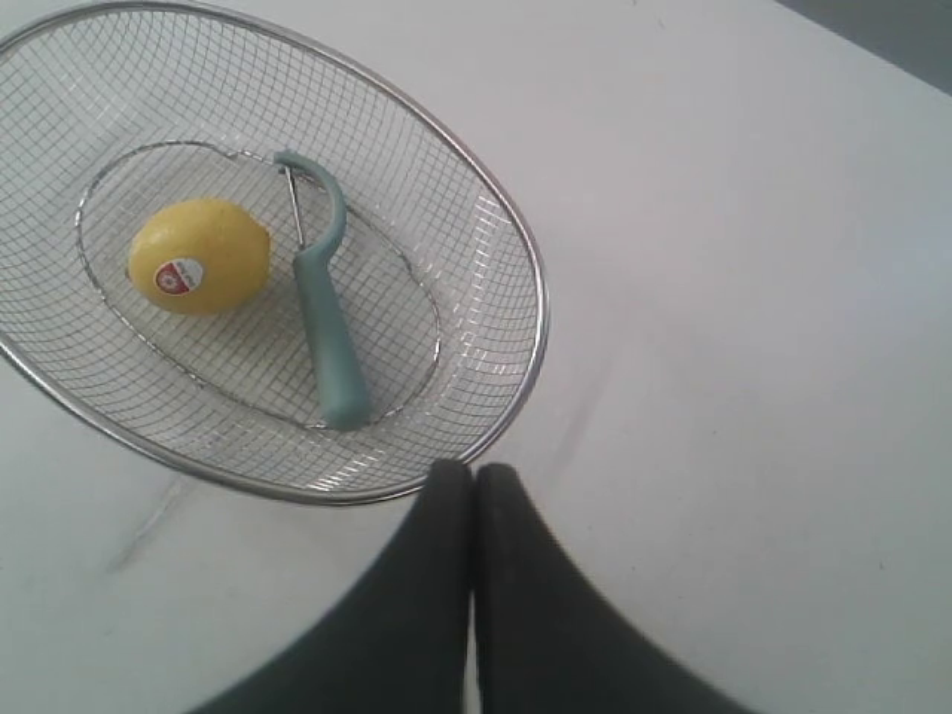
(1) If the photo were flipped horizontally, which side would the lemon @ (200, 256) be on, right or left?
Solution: right
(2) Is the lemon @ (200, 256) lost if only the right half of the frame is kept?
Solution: yes
